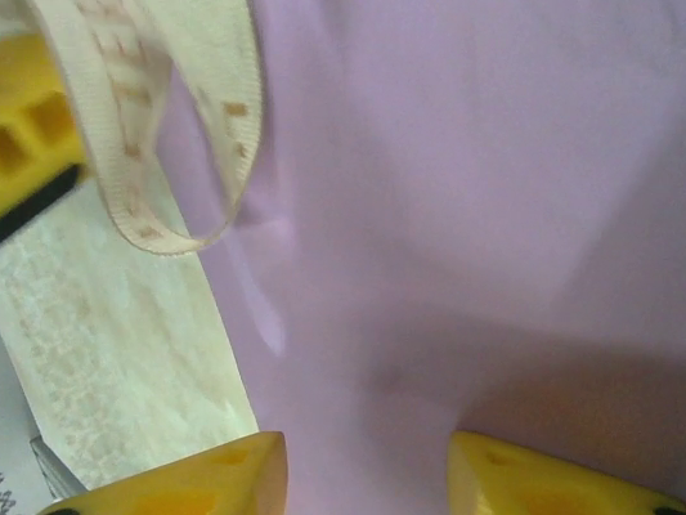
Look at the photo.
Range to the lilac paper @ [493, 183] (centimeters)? 7.4 cm.
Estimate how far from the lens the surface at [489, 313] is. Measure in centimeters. 8.2 cm.
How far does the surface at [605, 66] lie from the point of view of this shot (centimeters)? 6.0 cm.
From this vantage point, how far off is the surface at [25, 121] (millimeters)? 107 mm.
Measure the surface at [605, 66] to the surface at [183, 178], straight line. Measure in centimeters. 11.0 cm.
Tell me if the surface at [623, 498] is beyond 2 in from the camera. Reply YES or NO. YES.
